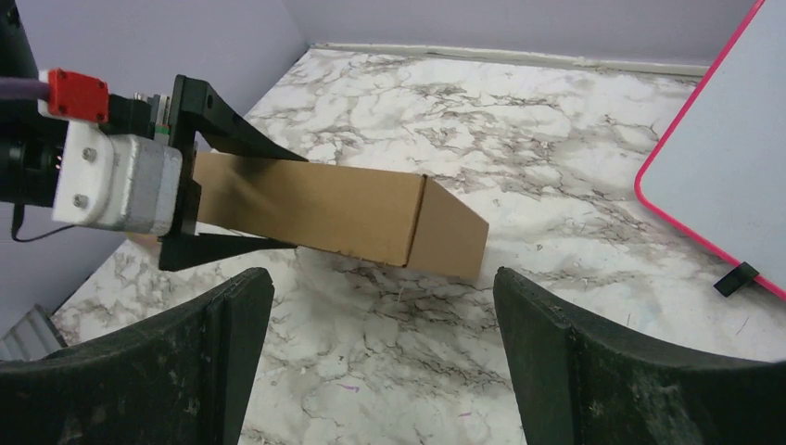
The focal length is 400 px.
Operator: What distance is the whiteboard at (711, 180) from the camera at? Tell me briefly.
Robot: Depth: 13.6 inches.
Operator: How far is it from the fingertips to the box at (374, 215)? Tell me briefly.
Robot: approx 4.7 inches
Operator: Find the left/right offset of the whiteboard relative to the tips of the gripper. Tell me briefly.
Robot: 11.0 inches to the right.
